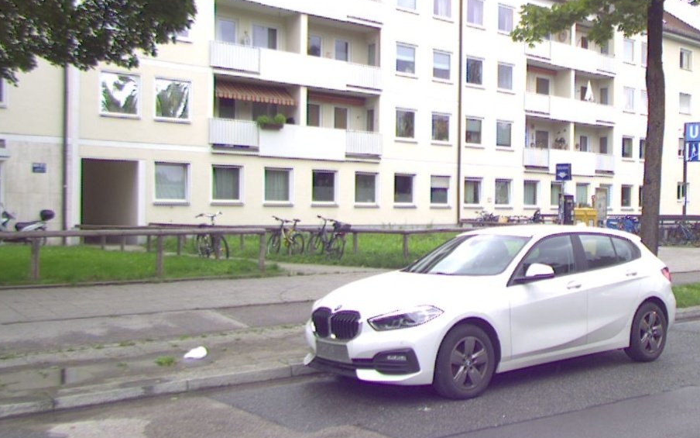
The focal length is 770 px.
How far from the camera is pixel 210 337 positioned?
29.6 ft

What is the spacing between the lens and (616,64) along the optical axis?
146ft

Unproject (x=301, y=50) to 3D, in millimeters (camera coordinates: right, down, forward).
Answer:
(-1935, -6709, 32360)

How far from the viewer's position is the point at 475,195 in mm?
42935

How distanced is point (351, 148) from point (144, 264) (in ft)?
63.9

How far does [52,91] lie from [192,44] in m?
5.23

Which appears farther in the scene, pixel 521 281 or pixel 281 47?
pixel 281 47

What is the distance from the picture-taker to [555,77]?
43261mm

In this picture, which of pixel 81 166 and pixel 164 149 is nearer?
pixel 164 149

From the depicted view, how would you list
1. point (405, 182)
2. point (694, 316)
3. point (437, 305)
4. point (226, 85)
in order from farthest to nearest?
point (405, 182)
point (226, 85)
point (694, 316)
point (437, 305)

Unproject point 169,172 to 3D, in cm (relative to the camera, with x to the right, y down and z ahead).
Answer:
(-660, -166, 2972)

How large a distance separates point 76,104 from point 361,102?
12613 millimetres

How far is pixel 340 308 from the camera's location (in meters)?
6.78

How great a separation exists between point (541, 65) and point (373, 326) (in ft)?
127

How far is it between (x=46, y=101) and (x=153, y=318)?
19.3 metres

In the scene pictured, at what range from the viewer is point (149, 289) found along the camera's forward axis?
12417 mm

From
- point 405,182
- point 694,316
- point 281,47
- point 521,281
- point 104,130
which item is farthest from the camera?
point 405,182

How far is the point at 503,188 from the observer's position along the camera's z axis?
1579 inches

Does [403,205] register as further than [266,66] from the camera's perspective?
Yes

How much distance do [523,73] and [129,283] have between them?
30.9 metres

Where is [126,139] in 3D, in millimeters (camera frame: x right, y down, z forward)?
(-7785, -2708, 28533)

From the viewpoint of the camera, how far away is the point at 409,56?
3583 cm

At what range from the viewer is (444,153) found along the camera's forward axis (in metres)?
37.0
